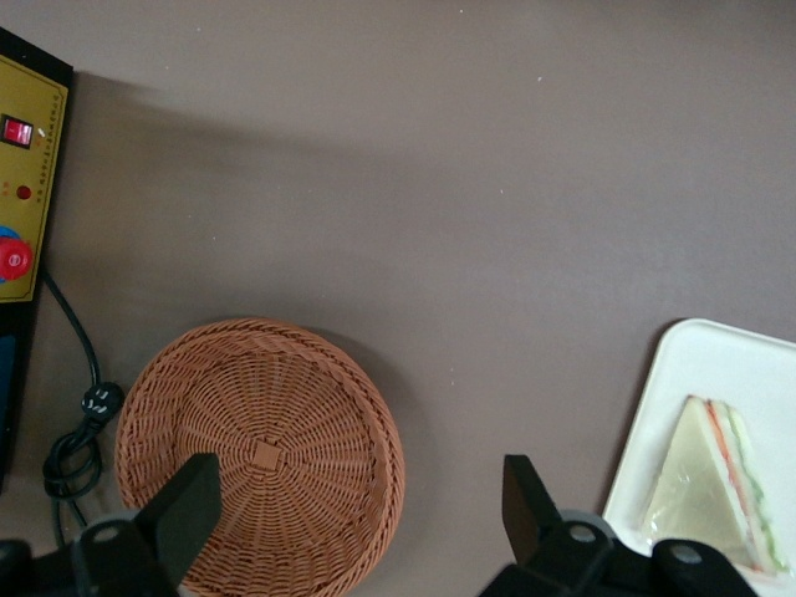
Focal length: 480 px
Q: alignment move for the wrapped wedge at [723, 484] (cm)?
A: Go 29.3 cm to the right and 14.3 cm down.
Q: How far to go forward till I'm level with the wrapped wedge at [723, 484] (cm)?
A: The wrapped wedge at [723, 484] is 23.0 cm ahead.
